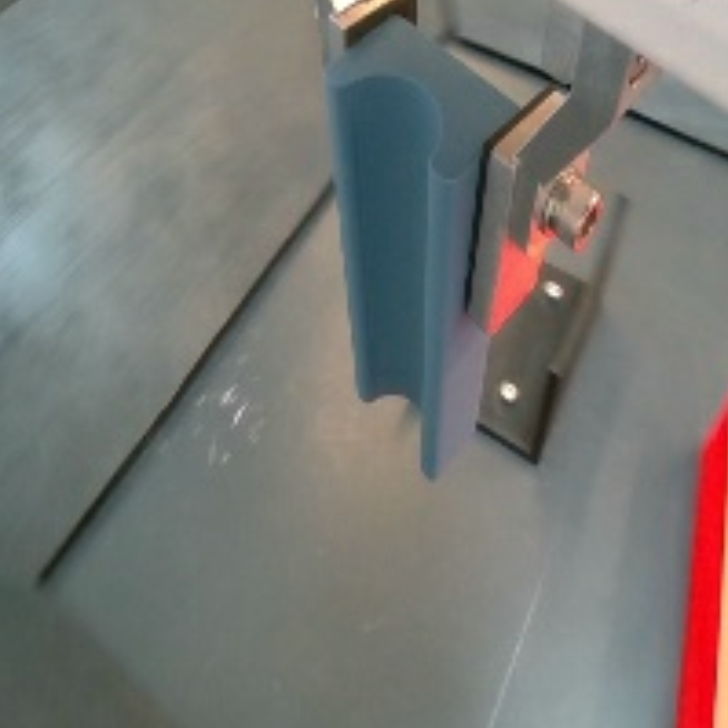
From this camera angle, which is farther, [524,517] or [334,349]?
[334,349]

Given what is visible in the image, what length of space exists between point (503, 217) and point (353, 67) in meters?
0.043

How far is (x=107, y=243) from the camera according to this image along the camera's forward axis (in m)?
0.377

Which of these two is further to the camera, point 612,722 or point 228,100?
point 228,100

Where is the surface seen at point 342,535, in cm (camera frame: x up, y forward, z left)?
(-7.7, 34.7, 1.3)

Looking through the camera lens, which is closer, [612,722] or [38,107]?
[612,722]

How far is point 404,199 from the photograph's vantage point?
0.142m

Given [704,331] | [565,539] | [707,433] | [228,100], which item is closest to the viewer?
[565,539]

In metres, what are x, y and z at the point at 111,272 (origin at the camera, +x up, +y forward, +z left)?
(0.045, 0.376, 0.162)

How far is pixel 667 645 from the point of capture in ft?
0.993

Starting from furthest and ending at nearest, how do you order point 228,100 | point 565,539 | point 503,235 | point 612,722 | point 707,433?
point 228,100 > point 707,433 > point 565,539 > point 612,722 > point 503,235

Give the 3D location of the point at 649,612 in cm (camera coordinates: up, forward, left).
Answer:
(-10.4, 31.1, -15.9)

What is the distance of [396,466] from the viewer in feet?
1.194

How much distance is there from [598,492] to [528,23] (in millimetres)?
353

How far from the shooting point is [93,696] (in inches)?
11.65

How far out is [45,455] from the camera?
348mm

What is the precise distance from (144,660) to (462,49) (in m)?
0.479

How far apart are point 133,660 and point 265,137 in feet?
0.938

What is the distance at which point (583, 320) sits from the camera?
33.2cm

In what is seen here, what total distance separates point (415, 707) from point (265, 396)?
0.583 feet

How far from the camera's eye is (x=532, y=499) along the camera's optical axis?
13.65 inches

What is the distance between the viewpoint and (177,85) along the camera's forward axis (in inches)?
16.17

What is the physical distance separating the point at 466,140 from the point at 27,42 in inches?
14.25
